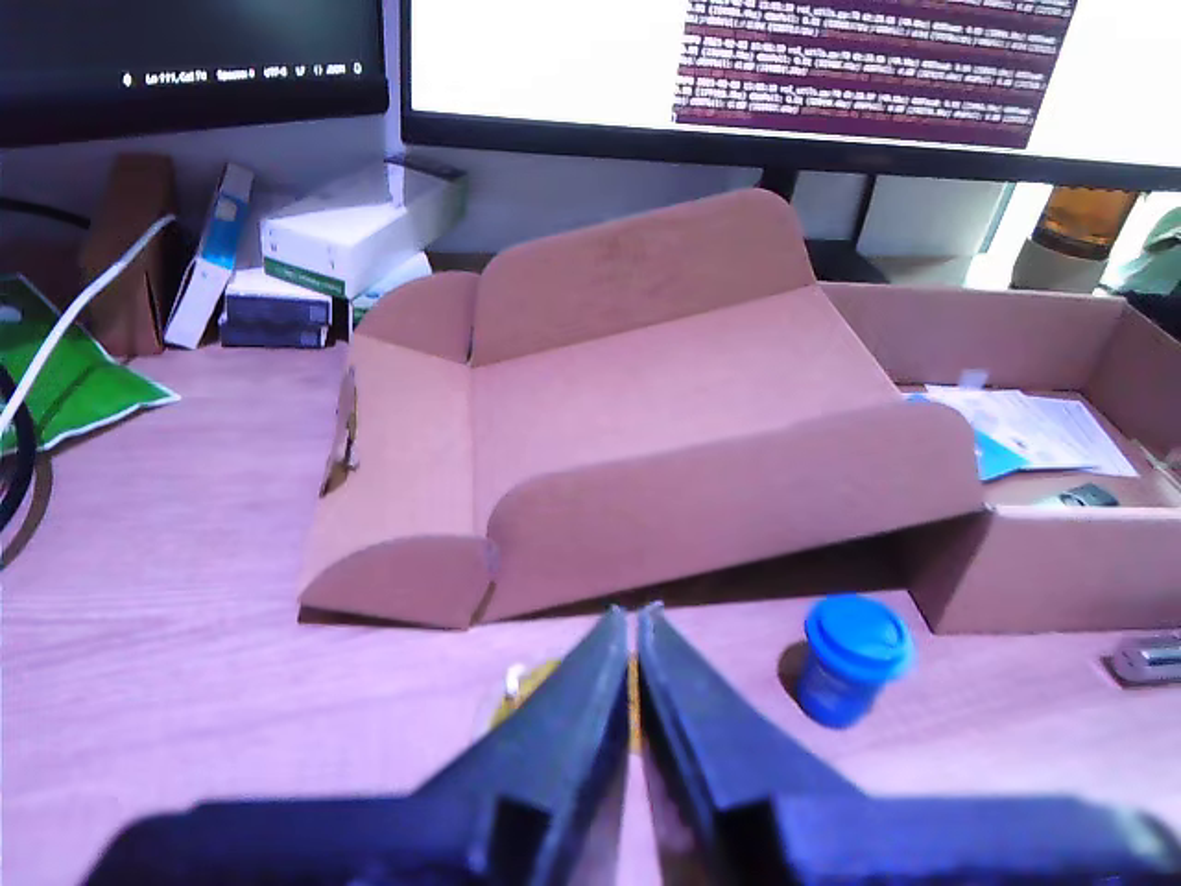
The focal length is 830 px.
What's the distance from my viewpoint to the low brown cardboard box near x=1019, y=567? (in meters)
about 0.334 m
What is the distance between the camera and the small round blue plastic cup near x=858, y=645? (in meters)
about 0.283 m
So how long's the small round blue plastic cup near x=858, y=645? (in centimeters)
about 4.8 cm
